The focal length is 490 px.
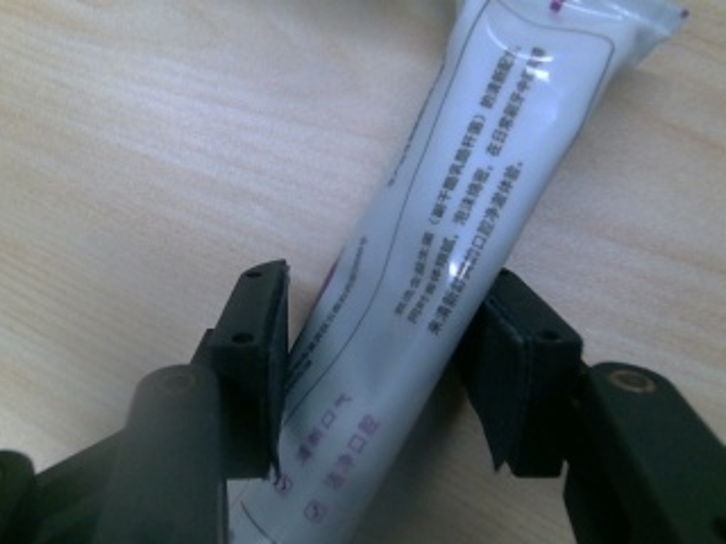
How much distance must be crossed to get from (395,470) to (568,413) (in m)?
0.052

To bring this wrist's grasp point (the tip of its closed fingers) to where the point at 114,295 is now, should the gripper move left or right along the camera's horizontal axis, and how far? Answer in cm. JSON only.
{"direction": "left", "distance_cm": 6.2}

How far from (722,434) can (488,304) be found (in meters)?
0.069

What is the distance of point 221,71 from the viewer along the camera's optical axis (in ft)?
0.397

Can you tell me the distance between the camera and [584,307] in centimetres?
11.2

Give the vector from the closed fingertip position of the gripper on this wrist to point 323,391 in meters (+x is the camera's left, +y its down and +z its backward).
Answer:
(0.007, 0.014, 0.030)

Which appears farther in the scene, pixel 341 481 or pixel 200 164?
pixel 200 164

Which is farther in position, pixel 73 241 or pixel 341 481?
pixel 73 241

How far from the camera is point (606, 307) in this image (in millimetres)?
112

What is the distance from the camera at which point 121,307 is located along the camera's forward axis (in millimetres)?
118

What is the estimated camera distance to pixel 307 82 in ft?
0.392

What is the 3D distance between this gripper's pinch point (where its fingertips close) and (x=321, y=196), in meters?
0.027

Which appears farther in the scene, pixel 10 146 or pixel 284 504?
pixel 10 146

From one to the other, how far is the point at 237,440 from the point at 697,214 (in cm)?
10.7

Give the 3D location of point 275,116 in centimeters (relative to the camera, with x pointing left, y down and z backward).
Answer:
(2.1, -3.8, -11.9)

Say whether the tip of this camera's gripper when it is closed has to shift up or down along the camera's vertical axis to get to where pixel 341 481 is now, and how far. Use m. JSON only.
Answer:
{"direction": "down", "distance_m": 0.028}

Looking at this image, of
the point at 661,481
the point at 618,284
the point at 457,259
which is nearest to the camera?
the point at 661,481

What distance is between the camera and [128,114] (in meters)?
0.122

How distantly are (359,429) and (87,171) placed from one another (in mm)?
96

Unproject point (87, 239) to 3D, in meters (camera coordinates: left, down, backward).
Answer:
(0.070, -0.008, -0.120)

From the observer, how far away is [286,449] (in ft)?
0.275

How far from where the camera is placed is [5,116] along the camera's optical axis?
0.124 m

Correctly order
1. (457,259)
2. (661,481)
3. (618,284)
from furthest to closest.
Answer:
(618,284), (457,259), (661,481)

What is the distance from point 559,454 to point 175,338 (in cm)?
8.6

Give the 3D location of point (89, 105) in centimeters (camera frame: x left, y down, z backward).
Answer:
(7.1, -4.3, -12.2)

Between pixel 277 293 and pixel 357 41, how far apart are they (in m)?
0.070

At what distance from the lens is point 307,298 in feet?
0.379
